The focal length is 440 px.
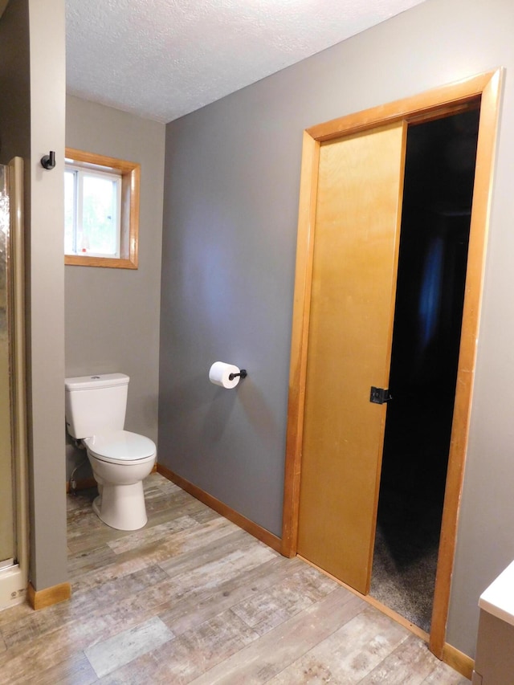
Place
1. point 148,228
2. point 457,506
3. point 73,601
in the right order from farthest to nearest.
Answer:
point 148,228 > point 73,601 > point 457,506

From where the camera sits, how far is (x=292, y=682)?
5.18 feet

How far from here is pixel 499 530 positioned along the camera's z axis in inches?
60.3

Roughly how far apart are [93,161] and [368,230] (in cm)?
190

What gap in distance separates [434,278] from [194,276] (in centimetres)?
194

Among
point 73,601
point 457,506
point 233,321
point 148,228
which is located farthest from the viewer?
point 148,228

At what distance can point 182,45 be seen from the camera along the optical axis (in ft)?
6.70

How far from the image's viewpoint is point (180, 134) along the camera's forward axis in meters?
2.95

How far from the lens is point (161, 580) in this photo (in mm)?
2125

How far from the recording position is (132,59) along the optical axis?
86.4 inches

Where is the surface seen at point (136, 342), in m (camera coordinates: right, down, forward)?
(-0.87, 0.00, 3.16)

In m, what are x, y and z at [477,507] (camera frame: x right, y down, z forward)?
(0.79, 0.59, 1.58)

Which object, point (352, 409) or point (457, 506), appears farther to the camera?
point (352, 409)

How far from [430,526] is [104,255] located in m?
2.78

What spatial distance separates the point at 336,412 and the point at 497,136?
1264 mm

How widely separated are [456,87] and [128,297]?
2291mm

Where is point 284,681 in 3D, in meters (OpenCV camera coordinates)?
(0.10, 1.22, 1.58)

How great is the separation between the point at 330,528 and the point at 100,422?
154cm

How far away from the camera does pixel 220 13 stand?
1.78 m

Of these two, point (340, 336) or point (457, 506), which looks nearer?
point (457, 506)

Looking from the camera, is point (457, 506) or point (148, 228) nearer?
point (457, 506)

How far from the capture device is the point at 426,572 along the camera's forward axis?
2.25 m

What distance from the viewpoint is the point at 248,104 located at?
2.41 meters
